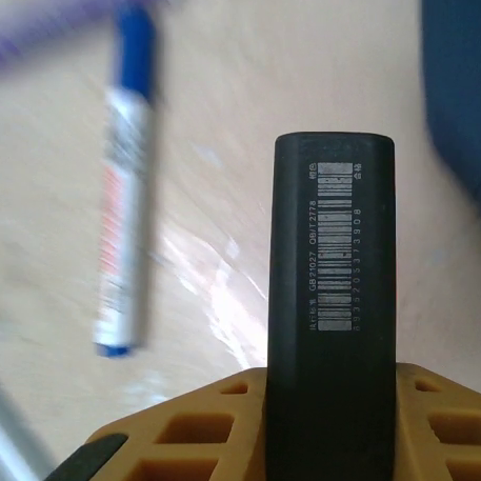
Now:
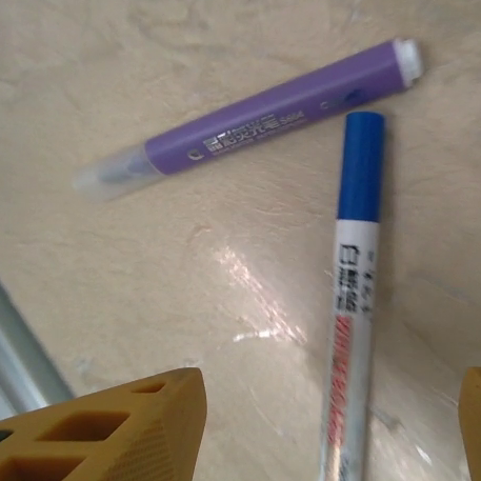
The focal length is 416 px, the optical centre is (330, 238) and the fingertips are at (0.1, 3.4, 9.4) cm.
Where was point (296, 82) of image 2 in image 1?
out of view
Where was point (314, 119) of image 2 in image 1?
out of view
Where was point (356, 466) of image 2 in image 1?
[132, 293]
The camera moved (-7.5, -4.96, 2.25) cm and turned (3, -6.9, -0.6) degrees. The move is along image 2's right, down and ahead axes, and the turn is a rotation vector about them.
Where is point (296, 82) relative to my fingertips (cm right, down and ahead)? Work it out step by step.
In image 1: out of view, so can't triangulate
Depth ≈ 13.6 cm
Right of the camera = (x − centre x) × depth ÷ focal length = (296 − 330) × 13.6 ÷ 416 = -1.1 cm
Down from the camera = (y − centre y) × depth ÷ focal length = (82 − 238) × 13.6 ÷ 416 = -5.1 cm
From the fingertips = (right, down, depth) − fingertips = (-1.1, -5.1, 13.6) − (0.1, 3.4, 9.4) = (-1.2, -8.5, 4.2) cm
Would the fingertips close on that exact spot? no
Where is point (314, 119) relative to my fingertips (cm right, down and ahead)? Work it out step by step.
In image 1: out of view, so can't triangulate
Depth ≈ 13.9 cm
Right of the camera = (x − centre x) × depth ÷ focal length = (314 − 330) × 13.9 ÷ 416 = -0.5 cm
Down from the camera = (y − centre y) × depth ÷ focal length = (119 − 238) × 13.9 ÷ 416 = -4.0 cm
From the fingertips = (right, down, depth) − fingertips = (-0.5, -4.0, 13.9) − (0.1, 3.4, 9.4) = (-0.6, -7.4, 4.5) cm
Would the fingertips close on that exact spot? no
